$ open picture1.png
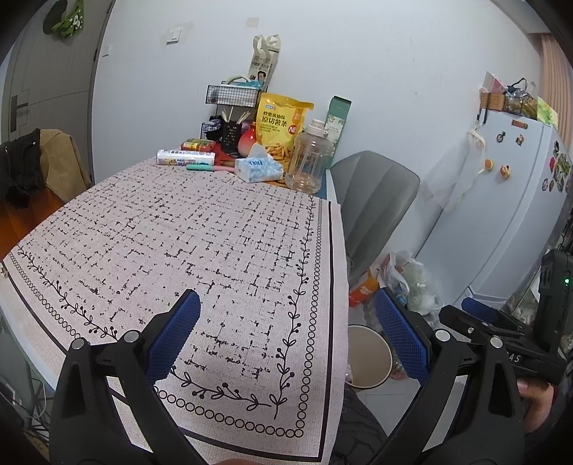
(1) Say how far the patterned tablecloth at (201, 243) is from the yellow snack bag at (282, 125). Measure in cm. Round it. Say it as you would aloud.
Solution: Fifty-seven centimetres.
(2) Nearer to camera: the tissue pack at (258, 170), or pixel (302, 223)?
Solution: Pixel (302, 223).
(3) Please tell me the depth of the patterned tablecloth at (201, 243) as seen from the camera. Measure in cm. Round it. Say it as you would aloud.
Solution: Thirty-eight centimetres.
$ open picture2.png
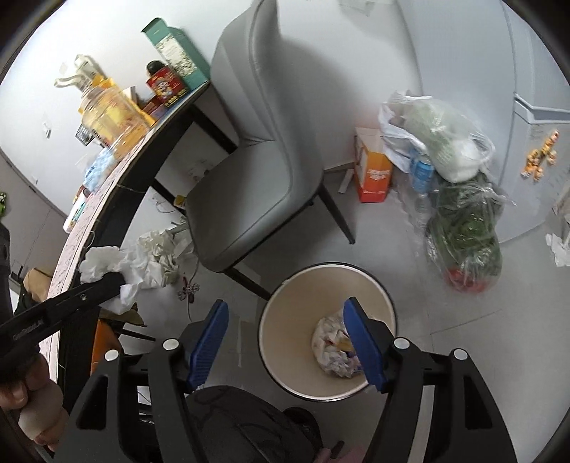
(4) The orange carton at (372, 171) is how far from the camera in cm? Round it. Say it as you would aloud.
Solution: Seventy-four centimetres.
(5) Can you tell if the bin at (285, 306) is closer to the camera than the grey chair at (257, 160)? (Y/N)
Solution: Y.
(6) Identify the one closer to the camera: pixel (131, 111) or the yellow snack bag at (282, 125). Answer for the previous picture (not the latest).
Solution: The yellow snack bag at (282, 125).
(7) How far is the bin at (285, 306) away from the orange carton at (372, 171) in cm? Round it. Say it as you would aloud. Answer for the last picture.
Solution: Sixty centimetres.
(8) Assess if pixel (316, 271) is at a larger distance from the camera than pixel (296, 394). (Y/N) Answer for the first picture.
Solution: Y.
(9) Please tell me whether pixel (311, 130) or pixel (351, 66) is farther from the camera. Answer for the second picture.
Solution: Pixel (351, 66).
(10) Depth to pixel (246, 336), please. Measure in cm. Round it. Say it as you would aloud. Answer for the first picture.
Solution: Twenty-five centimetres.
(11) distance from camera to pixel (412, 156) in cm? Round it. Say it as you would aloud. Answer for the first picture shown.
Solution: Ninety-six centimetres.
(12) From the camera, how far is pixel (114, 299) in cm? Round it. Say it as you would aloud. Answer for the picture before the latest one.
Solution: Twenty-three centimetres.
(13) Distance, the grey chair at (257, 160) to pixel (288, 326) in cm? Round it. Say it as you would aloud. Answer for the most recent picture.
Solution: Forty-nine centimetres.
